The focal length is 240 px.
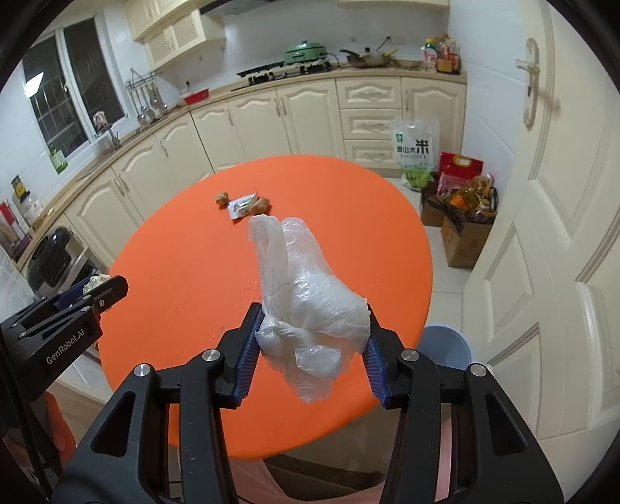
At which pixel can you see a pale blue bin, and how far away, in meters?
(445, 344), 0.664 meters

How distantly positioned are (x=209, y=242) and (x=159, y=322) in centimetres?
15.0

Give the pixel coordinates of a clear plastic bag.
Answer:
[310, 298]

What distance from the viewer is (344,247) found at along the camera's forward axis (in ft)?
0.989

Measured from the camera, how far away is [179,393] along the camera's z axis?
6.1cm

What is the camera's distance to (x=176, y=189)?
1.677m

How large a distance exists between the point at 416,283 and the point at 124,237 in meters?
1.686

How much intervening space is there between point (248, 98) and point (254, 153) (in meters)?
0.479

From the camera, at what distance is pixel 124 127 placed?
1.475 metres

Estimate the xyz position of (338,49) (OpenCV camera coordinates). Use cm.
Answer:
(24.9, -163.3, 140.8)

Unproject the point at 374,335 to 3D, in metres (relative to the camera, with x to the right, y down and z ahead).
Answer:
(0.028, 0.035, 0.092)

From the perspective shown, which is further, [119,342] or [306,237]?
[119,342]

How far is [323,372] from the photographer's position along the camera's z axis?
0.294ft

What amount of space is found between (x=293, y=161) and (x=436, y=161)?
4.086 ft

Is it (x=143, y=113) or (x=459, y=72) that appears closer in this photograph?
(x=459, y=72)

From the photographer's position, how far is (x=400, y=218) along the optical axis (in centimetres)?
32.1

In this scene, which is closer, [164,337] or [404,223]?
[164,337]

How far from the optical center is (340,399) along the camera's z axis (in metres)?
0.176

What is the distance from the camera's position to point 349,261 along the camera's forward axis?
0.933 feet
